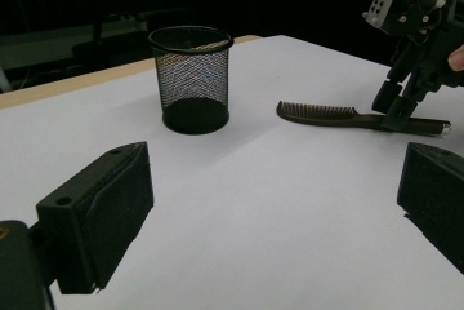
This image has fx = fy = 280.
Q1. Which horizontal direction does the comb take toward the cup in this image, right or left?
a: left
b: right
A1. a

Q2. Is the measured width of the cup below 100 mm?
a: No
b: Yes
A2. b

